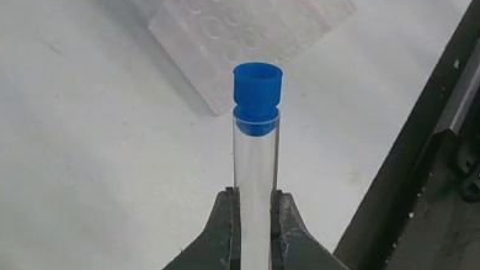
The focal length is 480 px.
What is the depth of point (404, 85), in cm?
42.0
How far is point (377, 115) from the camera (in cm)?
39.5
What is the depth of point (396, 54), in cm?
42.6
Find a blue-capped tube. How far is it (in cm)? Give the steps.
Pixel: (257, 80)
Endpoints: (235, 186), (275, 186)
Size in pixels = 275 − 235 = 40 px
True size ≈ 1.1 cm
Depth = focal length × true size ÷ size in pixels = 480 × 1.1 ÷ 40 = 13.2 cm
